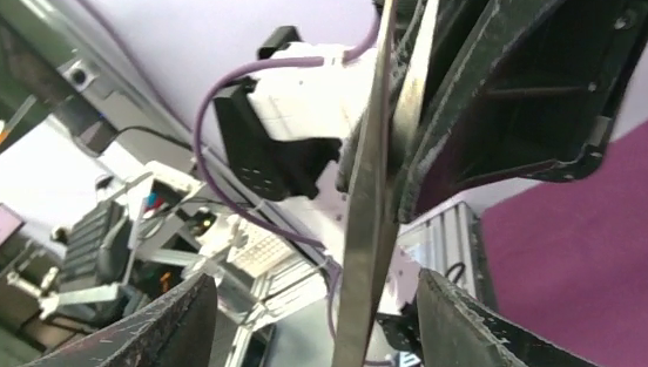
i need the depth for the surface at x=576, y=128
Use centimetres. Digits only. 15.4
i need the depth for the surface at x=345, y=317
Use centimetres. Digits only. 13.3
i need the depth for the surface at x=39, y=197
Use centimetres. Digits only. 323.0
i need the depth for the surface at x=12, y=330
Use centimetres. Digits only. 465.4
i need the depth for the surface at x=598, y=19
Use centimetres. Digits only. 14.0
